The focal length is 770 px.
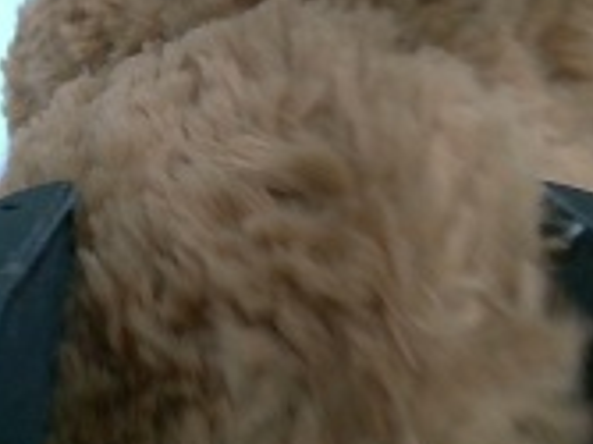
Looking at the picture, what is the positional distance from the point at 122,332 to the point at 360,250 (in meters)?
0.028

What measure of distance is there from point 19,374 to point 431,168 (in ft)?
0.163

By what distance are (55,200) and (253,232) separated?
2.4 centimetres

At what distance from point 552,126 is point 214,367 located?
61mm

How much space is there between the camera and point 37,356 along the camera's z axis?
81 millimetres

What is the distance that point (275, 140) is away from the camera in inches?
3.58

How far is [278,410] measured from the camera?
82mm

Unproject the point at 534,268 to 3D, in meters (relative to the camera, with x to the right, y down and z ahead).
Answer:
(0.027, 0.005, 0.090)

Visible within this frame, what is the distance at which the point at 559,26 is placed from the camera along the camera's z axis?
0.120m

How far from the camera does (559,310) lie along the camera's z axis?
0.091 meters

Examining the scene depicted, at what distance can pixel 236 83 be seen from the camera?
9.6cm

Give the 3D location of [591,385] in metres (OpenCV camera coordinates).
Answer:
(0.032, 0.018, 0.088)

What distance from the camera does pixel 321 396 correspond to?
8.2 centimetres

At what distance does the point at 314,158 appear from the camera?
89mm

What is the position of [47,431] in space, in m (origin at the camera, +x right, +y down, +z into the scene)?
(-0.028, 0.024, 0.086)

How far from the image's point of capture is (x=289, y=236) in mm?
86

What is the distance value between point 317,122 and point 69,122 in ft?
0.119
